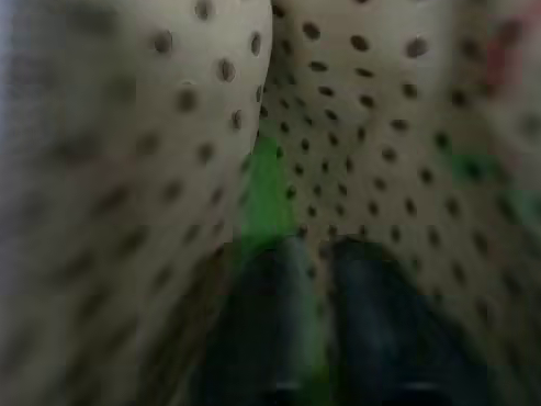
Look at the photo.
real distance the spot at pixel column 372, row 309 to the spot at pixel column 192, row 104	0.044 meters
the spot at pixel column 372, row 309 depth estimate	0.069 meters
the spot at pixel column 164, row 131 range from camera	0.068 meters
